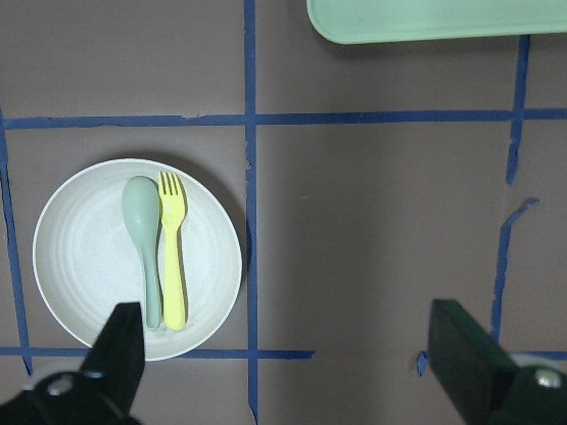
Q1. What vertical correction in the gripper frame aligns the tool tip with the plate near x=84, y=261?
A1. Down: 8.8 cm.

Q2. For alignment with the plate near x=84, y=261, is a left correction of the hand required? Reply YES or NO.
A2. YES.

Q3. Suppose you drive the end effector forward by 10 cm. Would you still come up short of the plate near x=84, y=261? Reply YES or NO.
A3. YES.

